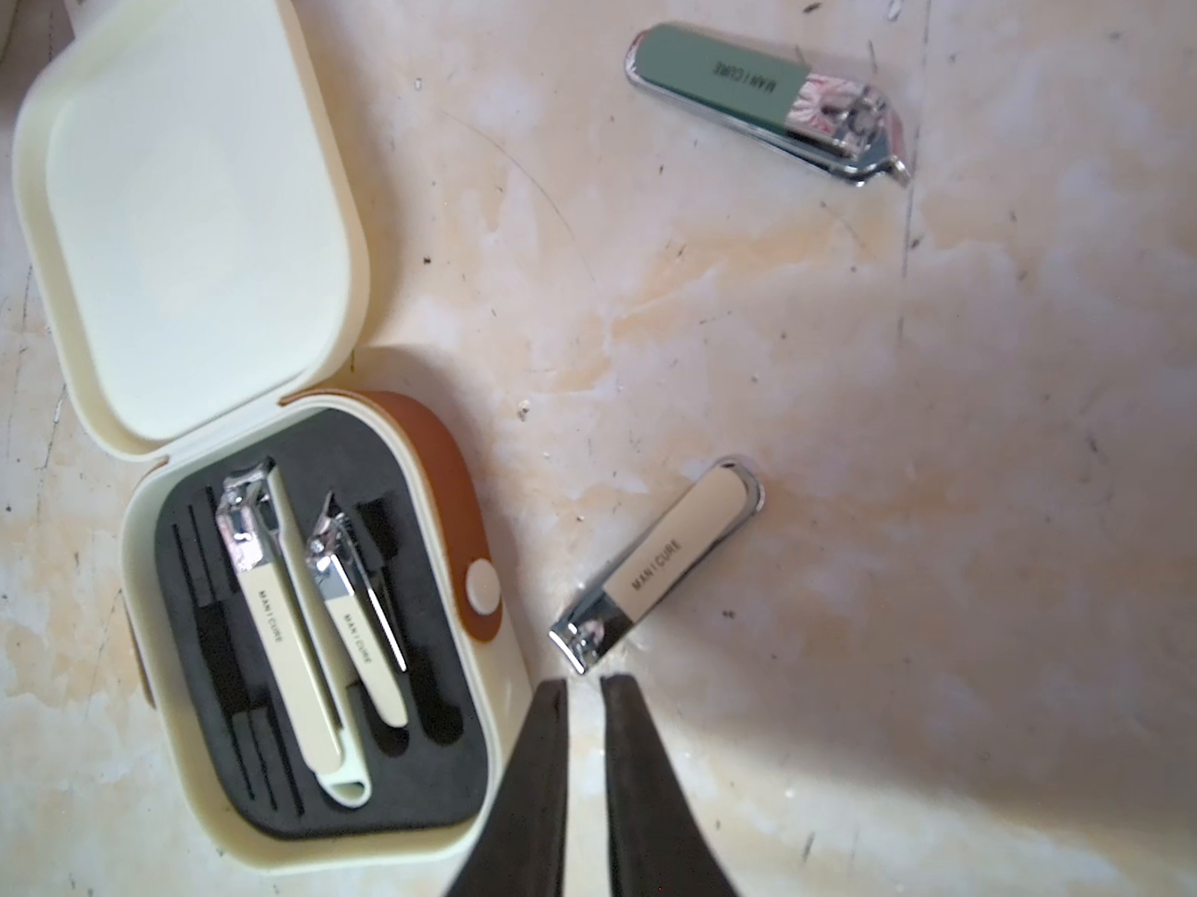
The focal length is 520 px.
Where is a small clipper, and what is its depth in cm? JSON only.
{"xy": [721, 502], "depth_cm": 11.6}
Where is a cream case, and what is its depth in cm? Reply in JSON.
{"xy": [189, 221], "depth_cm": 15.3}
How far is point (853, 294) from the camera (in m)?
0.107
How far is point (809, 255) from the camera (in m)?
0.109
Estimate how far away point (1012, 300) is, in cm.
9.8
